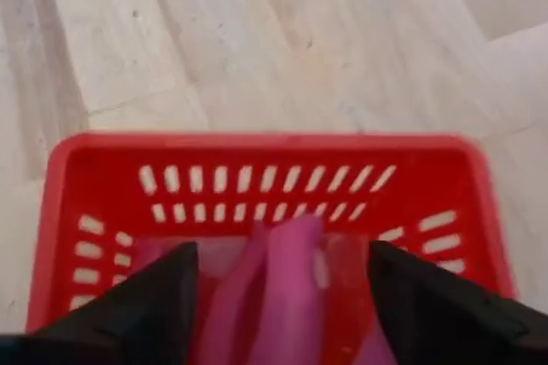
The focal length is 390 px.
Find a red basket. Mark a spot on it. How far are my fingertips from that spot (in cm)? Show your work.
Where the fingertips would meet: pixel (282, 255), depth ≈ 10.9 cm
Red basket: pixel (394, 187), depth ≈ 11.8 cm
Forward = object depth - fingertip depth = 11.8 - 10.9 = 0.9 cm
Right of the fingertips ≈ 3.5 cm
Down from the fingertips ≈ -1.9 cm
Total distance = √(forward² + right² + down²) = √(0.9² + 3.5² + (-1.9)²) = 4.1 cm
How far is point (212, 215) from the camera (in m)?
0.13
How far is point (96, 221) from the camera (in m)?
0.12
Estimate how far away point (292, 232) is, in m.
0.11
